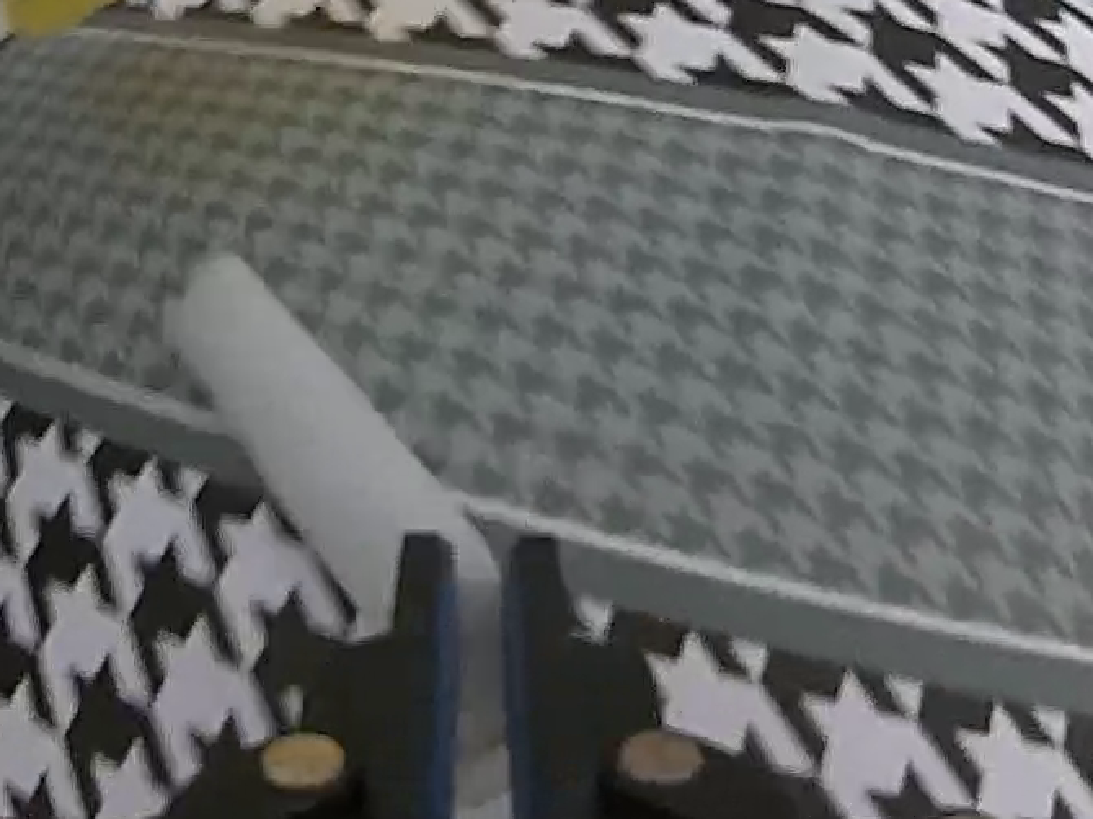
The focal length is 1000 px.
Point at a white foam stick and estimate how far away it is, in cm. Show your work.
Pixel: (314, 438)
Opposite edges: (309, 543), (425, 465)
Span in pixels = √((425 − 309)² + (543 − 465)²) = 140 px
True span ≈ 2.2 cm
Distance from the camera = focal length × true span ÷ span in pixels = 1000 × 2.2 ÷ 140 = 15.7 cm
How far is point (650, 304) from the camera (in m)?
0.182
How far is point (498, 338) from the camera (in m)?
0.181
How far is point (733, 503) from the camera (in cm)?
15.4
